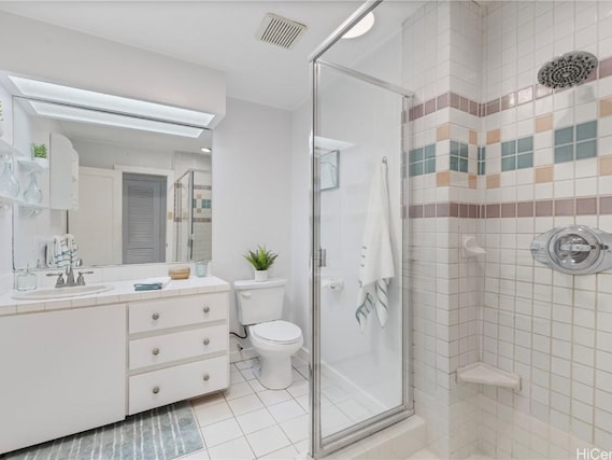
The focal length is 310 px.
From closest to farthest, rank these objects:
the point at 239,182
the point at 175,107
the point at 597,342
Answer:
the point at 597,342
the point at 175,107
the point at 239,182

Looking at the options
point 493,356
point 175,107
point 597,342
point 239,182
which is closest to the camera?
point 597,342

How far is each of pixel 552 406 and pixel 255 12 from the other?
239 cm

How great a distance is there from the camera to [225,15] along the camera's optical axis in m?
1.70

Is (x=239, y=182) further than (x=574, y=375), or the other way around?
(x=239, y=182)

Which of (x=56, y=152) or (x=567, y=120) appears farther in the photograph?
(x=56, y=152)

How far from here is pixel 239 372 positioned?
244 cm

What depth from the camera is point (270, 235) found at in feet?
9.25

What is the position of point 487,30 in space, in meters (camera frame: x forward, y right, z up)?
(1.51, 0.93, 1.01)

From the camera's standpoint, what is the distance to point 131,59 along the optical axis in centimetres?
196

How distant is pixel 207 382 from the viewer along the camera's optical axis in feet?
6.57

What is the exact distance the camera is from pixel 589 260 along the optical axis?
115 centimetres

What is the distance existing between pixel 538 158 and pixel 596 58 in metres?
0.40

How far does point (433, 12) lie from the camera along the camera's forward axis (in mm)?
1497

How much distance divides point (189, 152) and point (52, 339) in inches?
59.3

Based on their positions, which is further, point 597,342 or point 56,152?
point 56,152

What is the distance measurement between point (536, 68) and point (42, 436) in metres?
2.97

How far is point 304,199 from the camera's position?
8.78ft

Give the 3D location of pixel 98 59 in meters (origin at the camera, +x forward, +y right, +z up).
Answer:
(1.87, -1.22, 1.01)

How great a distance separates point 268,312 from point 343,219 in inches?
49.2

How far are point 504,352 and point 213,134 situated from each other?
2492 mm

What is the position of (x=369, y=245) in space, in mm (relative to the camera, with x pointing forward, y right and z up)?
(1623, 343, -81)

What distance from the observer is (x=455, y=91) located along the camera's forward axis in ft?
4.69
